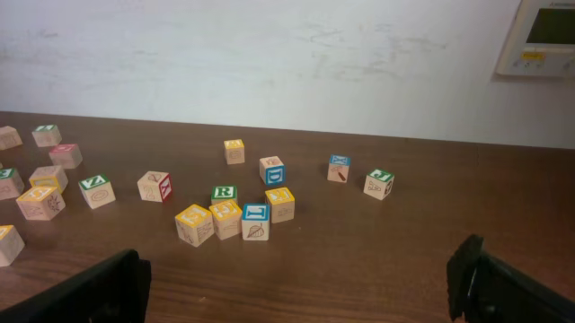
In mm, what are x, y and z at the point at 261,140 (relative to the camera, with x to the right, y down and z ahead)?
(-46, -41, 591)

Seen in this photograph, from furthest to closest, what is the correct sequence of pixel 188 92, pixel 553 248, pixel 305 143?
1. pixel 188 92
2. pixel 305 143
3. pixel 553 248

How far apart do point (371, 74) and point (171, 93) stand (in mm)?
420

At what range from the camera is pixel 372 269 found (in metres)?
0.310

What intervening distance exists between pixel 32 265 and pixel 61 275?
0.040 m

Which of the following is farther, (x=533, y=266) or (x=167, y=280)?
(x=533, y=266)

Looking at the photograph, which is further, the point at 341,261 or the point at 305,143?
the point at 305,143

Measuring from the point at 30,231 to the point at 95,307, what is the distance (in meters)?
0.380

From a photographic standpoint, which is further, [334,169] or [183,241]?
[334,169]

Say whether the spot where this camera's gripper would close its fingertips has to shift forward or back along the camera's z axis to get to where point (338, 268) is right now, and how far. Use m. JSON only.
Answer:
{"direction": "forward", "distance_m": 0.216}

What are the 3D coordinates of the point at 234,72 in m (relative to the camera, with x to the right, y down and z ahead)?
(-0.102, -0.180, 0.593)

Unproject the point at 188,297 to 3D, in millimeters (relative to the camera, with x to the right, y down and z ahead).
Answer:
(-92, 130, 275)

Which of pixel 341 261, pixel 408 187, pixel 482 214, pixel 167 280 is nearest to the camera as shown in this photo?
pixel 167 280

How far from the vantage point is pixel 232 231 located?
1.126ft

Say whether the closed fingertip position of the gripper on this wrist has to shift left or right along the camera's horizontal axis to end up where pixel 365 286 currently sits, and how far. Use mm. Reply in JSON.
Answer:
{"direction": "right", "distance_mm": 81}

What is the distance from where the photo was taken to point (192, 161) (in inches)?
19.81

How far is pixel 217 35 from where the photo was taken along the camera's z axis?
561 millimetres

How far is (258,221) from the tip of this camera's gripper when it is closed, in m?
0.240

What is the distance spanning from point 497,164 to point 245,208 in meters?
0.478

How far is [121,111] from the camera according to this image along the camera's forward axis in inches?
25.93

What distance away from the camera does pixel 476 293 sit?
0.080 metres

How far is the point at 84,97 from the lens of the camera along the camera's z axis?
64.9cm

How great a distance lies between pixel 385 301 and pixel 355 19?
46.4cm

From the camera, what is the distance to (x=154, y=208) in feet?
1.277

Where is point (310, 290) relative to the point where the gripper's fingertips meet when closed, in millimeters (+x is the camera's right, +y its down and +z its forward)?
(25, 93, 192)

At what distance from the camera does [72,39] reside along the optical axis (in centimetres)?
58.9

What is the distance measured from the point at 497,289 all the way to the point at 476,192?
17.68 inches
